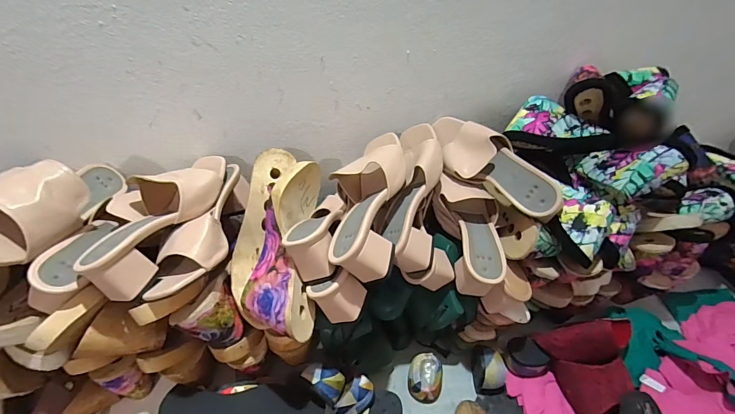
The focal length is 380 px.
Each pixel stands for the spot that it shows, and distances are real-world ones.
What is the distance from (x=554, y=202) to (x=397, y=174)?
21.0 centimetres

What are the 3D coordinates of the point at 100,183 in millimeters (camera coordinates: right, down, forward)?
(-377, -34, 533)

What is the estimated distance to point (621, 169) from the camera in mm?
545

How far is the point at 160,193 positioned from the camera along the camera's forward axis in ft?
1.705

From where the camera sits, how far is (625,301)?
685 millimetres

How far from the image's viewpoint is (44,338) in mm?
400

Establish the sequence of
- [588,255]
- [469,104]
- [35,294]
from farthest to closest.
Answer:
[469,104] → [588,255] → [35,294]

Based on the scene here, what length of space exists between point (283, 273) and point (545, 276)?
14.58 inches

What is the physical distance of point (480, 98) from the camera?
618 mm

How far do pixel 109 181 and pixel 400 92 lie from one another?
450 millimetres

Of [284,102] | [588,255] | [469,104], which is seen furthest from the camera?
[469,104]

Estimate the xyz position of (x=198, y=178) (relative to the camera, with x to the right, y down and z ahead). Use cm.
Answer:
(-22.2, -3.8, 49.3)

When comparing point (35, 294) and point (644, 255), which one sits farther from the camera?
point (644, 255)

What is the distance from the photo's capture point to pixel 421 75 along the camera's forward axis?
574 mm

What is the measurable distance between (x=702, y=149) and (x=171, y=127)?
2.987 ft

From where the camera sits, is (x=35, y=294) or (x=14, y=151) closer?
(x=35, y=294)

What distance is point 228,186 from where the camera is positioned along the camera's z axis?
1.773 ft

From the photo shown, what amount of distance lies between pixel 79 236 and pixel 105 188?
0.333ft

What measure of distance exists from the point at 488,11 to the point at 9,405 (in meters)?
0.824

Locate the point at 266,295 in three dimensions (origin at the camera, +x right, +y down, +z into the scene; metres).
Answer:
(-0.123, 0.108, 0.456)

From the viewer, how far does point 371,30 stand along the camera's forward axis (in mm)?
522

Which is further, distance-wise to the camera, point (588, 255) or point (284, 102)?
point (284, 102)

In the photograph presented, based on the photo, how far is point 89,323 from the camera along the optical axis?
436 mm
